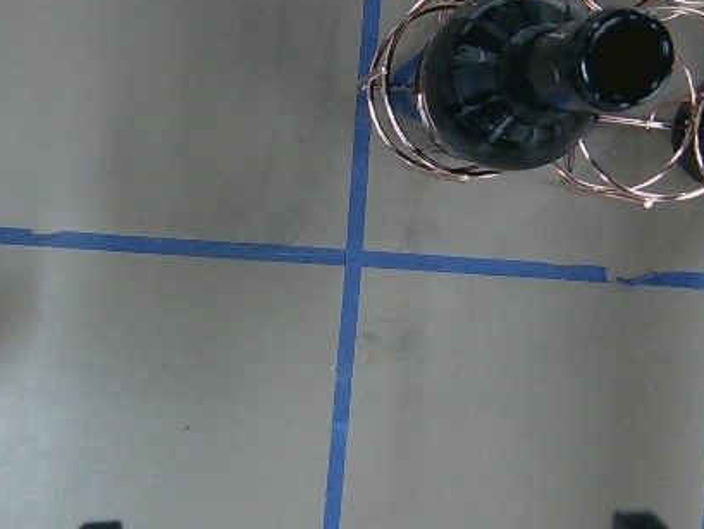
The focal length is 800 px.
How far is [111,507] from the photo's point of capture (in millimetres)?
484

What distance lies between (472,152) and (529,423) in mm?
241

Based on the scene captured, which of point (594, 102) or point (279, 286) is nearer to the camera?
point (594, 102)

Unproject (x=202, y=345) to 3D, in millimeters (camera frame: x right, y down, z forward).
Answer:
(-90, 48, 475)

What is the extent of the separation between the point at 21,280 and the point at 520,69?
12.77 inches

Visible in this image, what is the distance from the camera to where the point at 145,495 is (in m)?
0.485

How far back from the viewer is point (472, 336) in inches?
19.18

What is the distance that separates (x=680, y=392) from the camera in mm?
503

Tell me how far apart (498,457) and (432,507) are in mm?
51

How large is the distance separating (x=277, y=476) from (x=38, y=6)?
311 millimetres

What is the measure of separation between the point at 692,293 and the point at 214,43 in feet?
1.060

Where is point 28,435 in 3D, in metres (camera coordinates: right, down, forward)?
(-0.195, 0.103, 0.474)

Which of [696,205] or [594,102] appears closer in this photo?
[594,102]

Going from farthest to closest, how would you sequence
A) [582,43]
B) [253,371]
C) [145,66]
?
[253,371] → [145,66] → [582,43]

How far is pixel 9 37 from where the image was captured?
1.444 ft

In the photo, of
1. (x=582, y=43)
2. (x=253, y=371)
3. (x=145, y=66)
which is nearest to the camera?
(x=582, y=43)

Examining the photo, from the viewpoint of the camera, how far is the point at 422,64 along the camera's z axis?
0.317m

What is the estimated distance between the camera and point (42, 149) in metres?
0.450

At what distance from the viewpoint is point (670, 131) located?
47.7 cm

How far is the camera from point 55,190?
455 millimetres

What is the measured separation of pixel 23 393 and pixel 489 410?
0.925 feet

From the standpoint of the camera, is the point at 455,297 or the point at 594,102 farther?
the point at 455,297

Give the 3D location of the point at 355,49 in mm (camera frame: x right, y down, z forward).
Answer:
(2, -125, 457)
